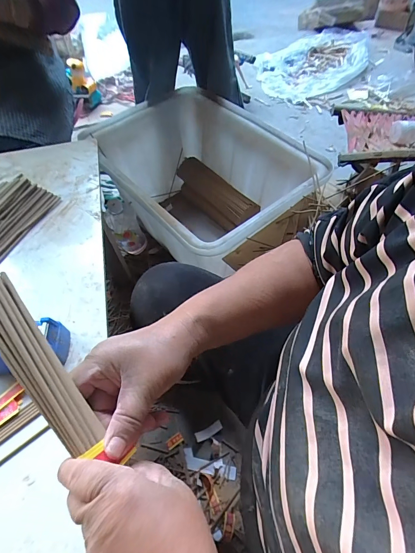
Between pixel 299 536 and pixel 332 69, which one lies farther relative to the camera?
pixel 332 69

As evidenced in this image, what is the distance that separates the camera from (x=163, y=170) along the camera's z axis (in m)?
1.08

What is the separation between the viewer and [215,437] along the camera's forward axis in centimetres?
73.9

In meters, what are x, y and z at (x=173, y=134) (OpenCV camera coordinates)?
(-0.111, -0.470, 1.067)

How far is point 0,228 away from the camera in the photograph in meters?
0.53

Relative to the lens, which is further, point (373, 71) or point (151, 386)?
point (373, 71)

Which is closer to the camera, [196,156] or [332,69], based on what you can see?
[196,156]

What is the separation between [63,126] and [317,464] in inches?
39.03

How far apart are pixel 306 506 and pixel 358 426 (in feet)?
0.17

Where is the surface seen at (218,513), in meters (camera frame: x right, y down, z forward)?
(0.022, 0.485, 0.663)

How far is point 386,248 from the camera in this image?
8.28 inches

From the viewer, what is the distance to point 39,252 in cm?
51.6

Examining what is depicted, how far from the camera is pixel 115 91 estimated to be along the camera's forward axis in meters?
1.62

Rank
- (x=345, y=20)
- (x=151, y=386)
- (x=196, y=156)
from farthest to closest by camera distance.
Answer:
(x=345, y=20) → (x=196, y=156) → (x=151, y=386)

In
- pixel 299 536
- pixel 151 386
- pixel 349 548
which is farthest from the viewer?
pixel 151 386

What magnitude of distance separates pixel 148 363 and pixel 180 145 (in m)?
0.97

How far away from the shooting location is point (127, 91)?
157.8cm

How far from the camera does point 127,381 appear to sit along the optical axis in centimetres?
24.1

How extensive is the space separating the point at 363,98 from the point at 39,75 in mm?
1343

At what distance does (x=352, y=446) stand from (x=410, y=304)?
0.281ft

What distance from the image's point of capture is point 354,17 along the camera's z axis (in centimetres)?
199.4

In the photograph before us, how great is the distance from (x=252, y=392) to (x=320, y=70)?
5.642 ft

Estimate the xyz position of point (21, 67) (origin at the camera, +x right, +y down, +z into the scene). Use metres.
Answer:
(-0.470, -0.528, 0.820)
